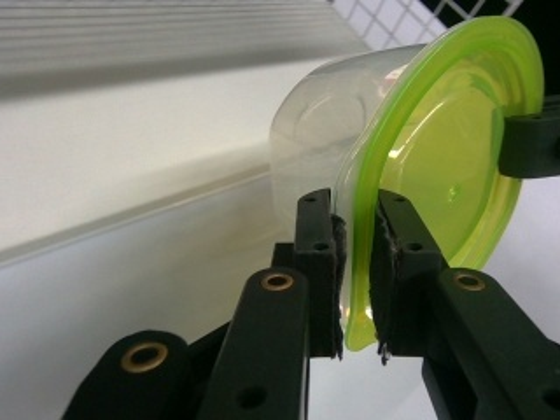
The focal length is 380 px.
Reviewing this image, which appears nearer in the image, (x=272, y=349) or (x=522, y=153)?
(x=272, y=349)

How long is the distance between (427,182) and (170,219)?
0.435ft

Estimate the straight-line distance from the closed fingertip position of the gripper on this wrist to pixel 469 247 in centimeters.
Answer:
8.0

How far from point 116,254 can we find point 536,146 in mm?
185

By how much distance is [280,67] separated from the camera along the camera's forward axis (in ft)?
0.94

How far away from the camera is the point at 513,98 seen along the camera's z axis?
0.420 feet

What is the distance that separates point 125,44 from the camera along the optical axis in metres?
0.24

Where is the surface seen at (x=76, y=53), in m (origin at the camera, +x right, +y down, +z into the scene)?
(-0.116, -0.090, 0.228)

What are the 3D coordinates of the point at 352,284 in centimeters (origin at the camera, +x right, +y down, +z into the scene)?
(2.0, 2.0, 10.3)

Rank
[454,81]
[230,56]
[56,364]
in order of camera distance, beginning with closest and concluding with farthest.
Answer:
[454,81] < [56,364] < [230,56]

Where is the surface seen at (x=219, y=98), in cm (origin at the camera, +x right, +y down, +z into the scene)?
(-3.8, -7.1, 24.6)

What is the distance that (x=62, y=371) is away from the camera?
0.512 ft

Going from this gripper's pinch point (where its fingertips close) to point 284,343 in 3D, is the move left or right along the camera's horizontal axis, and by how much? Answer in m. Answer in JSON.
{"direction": "left", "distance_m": 0.020}

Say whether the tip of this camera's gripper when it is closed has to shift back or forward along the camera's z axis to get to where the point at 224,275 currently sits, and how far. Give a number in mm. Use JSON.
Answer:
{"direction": "forward", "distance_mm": 86}

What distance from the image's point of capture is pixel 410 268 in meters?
0.07

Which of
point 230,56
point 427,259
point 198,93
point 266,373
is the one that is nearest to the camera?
point 266,373

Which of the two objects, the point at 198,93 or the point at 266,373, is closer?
the point at 266,373

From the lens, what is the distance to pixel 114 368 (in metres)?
0.06

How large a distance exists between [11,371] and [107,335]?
3.3cm

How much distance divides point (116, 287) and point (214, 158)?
85 millimetres

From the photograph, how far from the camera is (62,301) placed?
0.17 m

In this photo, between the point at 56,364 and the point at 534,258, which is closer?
the point at 56,364

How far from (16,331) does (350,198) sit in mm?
146

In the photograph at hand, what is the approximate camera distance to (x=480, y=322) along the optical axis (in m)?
0.06

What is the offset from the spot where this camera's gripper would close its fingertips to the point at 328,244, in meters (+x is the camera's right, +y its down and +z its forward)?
(-0.010, 0.000, -0.034)

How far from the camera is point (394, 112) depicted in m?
0.09

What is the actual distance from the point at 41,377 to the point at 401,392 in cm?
16.3
